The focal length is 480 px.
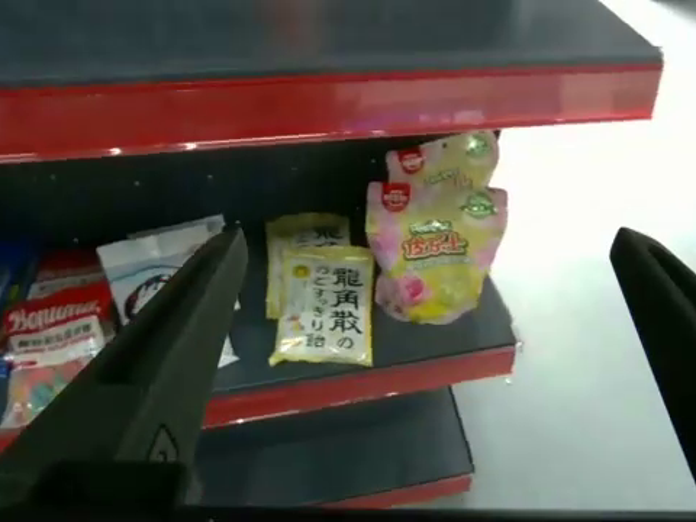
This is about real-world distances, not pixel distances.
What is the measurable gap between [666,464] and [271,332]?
914 millimetres

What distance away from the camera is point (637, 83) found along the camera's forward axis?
32.8 cm

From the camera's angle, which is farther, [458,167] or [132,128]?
[458,167]

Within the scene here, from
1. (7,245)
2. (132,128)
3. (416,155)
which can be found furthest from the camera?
(7,245)

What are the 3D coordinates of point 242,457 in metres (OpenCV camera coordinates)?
(-0.198, 0.379, 0.939)

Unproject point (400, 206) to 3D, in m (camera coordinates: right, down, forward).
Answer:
(0.066, -0.065, 0.576)

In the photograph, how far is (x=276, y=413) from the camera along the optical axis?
0.62 meters

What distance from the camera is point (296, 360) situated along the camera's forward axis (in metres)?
0.62

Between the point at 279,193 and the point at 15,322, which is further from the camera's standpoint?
the point at 279,193

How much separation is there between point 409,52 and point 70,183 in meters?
0.57

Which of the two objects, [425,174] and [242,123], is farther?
[425,174]

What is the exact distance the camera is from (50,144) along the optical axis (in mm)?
284

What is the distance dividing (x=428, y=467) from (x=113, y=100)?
86.2 cm

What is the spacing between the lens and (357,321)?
64.8 centimetres

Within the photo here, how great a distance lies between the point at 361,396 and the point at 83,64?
0.48m

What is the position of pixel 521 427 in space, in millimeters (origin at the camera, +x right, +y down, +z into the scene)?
(388, 372, 1035)

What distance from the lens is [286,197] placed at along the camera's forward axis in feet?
2.55

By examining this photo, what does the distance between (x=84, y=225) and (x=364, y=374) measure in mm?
475

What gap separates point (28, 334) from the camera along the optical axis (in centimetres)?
62.0

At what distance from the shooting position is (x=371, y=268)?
711mm

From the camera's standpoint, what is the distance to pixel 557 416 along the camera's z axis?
104.7 cm

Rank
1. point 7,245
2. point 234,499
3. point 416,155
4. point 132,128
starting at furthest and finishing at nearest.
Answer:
point 234,499 → point 7,245 → point 416,155 → point 132,128

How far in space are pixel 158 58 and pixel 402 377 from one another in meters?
0.47
